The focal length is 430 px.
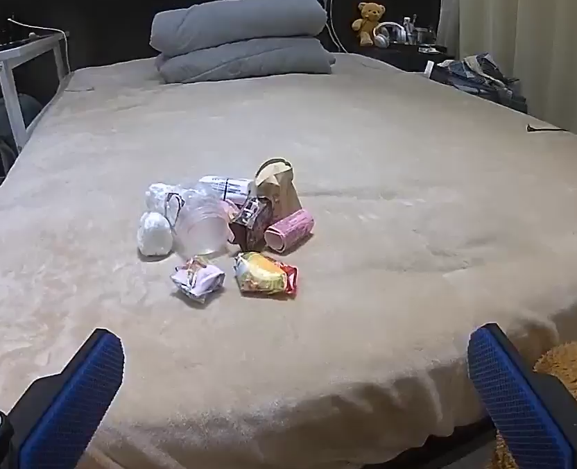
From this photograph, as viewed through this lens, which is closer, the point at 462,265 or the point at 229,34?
the point at 462,265

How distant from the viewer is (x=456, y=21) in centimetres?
209.8

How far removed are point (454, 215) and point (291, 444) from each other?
0.403m

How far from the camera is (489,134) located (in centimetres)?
97.9

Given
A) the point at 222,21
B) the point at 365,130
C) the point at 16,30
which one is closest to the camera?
the point at 365,130

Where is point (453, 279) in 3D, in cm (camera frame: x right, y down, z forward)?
(19.8, 5.6, 48.8)

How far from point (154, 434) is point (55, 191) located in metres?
0.483

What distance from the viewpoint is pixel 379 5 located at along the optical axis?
2145 millimetres

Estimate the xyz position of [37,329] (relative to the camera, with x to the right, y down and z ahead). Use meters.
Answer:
(-0.259, 0.100, 0.380)

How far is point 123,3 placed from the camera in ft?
5.778

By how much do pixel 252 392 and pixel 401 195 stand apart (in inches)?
16.31

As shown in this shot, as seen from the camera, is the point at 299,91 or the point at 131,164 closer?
the point at 131,164

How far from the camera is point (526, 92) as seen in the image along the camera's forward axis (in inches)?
68.02

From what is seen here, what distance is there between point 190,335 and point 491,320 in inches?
12.75

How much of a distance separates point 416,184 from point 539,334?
12.82 inches

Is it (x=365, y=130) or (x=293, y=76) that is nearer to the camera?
(x=365, y=130)

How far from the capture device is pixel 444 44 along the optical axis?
7.352ft

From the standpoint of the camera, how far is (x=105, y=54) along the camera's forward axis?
185.1cm

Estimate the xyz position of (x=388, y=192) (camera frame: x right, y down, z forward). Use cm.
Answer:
(15.7, -6.5, 65.9)

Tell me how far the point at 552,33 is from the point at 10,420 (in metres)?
2.079

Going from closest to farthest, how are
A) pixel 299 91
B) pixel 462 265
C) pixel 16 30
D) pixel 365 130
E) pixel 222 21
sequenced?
pixel 462 265, pixel 365 130, pixel 299 91, pixel 222 21, pixel 16 30

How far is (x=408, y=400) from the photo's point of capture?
404 mm

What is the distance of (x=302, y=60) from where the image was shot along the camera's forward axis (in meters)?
1.545
